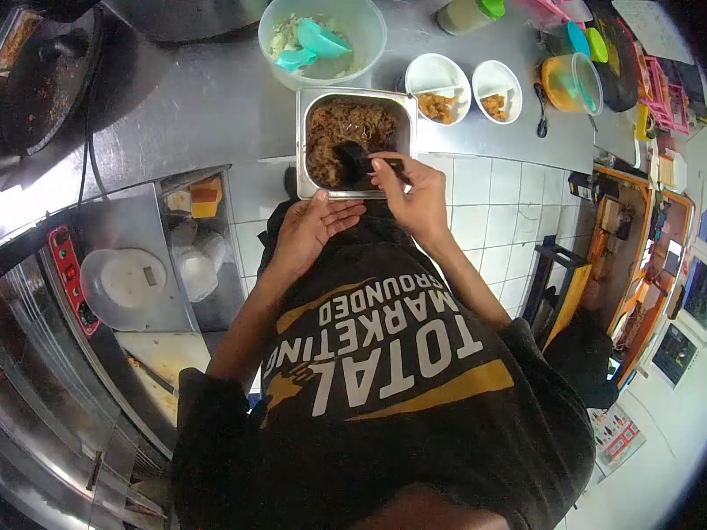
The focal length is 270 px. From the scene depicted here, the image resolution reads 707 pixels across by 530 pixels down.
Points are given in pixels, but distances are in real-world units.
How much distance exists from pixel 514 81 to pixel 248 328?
0.66 meters

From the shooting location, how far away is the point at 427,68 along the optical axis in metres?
0.35

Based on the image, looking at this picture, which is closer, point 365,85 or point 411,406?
point 411,406

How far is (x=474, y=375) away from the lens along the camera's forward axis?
214 millimetres

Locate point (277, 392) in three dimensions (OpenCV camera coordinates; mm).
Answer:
(-67, 117, 221)

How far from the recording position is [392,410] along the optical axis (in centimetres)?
20.0

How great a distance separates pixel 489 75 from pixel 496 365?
49.0cm

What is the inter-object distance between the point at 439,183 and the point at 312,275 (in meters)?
0.21

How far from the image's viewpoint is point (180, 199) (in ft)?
2.84

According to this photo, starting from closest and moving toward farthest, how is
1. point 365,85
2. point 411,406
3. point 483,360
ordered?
point 411,406
point 483,360
point 365,85

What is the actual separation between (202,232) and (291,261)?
2.790 ft

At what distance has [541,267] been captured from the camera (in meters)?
1.83

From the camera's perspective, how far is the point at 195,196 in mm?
832

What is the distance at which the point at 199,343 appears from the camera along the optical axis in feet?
1.74

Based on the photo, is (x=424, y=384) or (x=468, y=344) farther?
(x=468, y=344)

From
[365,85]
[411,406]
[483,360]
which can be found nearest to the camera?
[411,406]

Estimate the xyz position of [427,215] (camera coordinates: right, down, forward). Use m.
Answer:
(0.088, -0.057, 0.308)

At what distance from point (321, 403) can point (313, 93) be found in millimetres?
358

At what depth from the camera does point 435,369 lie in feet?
0.75

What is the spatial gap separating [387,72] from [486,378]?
0.53 metres

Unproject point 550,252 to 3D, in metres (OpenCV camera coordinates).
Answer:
(1.563, -0.091, 1.743)

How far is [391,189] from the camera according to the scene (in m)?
0.32
